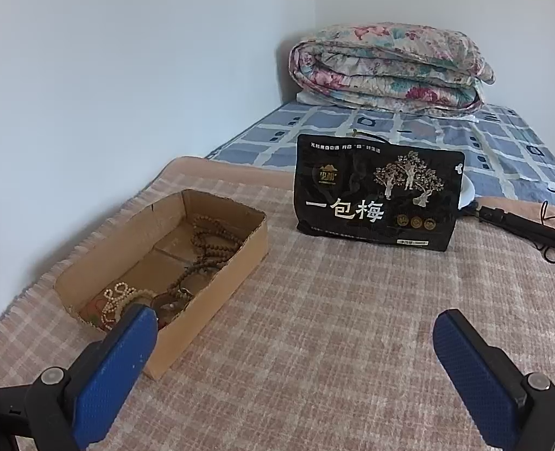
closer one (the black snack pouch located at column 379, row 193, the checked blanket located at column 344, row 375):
the checked blanket
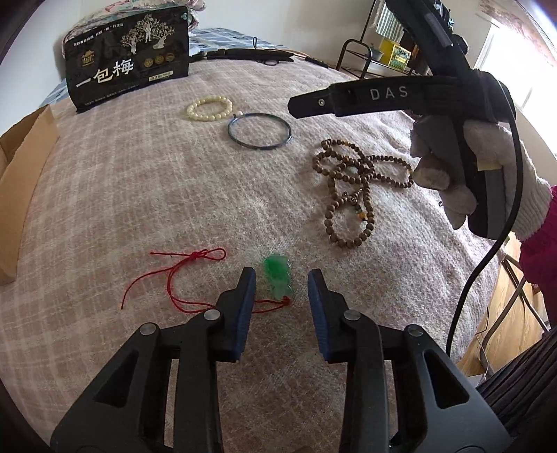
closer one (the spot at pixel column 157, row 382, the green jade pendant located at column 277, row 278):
the spot at pixel column 157, row 382
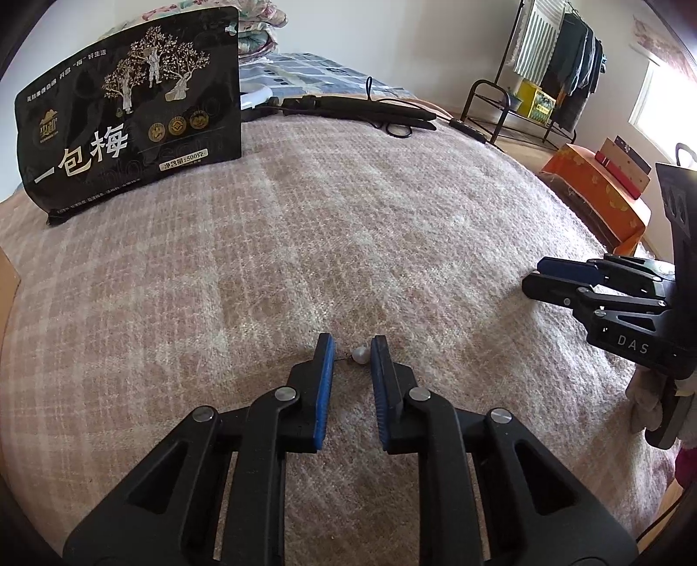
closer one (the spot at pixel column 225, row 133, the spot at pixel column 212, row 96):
the spot at pixel column 212, row 96
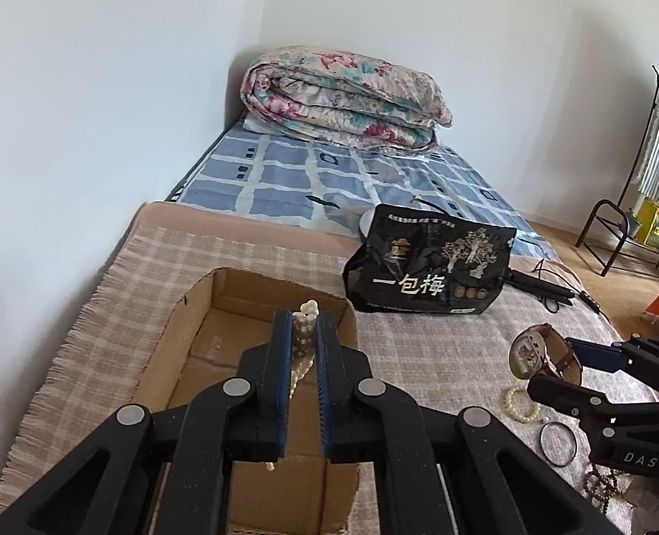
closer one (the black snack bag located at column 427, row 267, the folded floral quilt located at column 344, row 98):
the black snack bag
